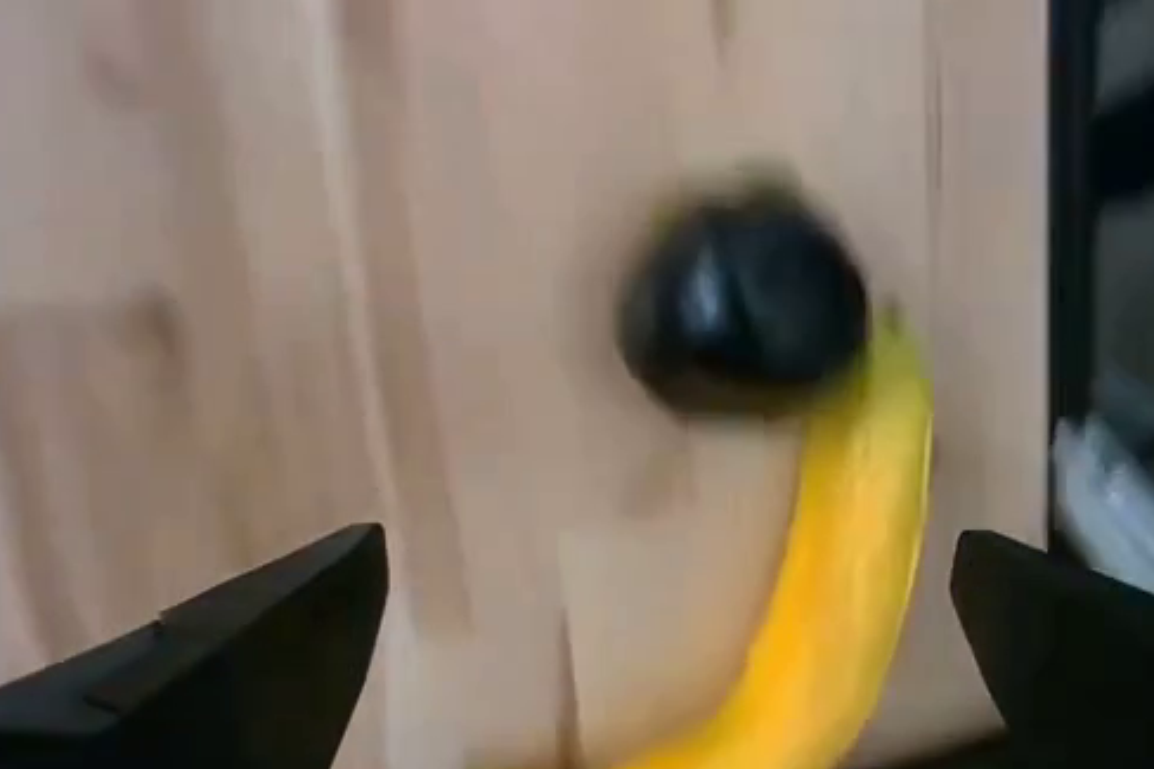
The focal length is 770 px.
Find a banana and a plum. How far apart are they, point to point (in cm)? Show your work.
Banana: at (795, 637), depth ≈ 23.9 cm
Plum: at (743, 301), depth ≈ 19.4 cm
Gap in the image plane ≈ 10.0 cm
Depth gap = 23.9 − 19.4 = 4.5 cm
Distance = √(gap in the image plane² + depth gap²) = √(10.0² + 4.5²) = 11.0 cm
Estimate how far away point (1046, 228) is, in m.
0.28
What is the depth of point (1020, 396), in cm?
29.1
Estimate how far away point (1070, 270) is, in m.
0.29
